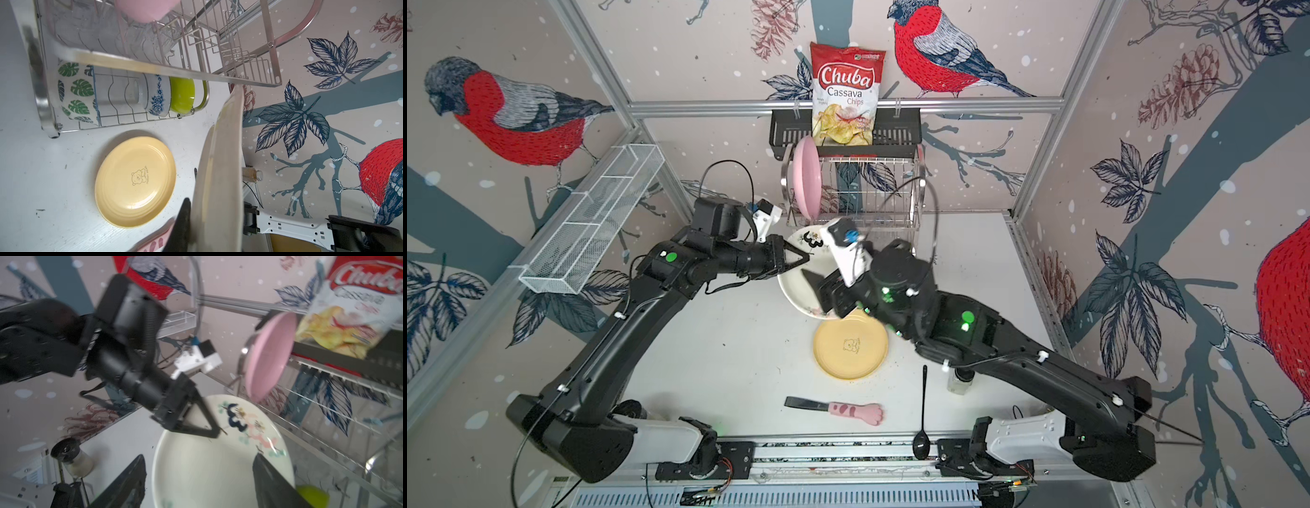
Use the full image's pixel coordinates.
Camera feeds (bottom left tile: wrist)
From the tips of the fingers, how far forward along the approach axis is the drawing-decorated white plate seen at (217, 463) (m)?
0.076
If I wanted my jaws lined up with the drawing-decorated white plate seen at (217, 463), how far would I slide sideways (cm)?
2.8 to the right
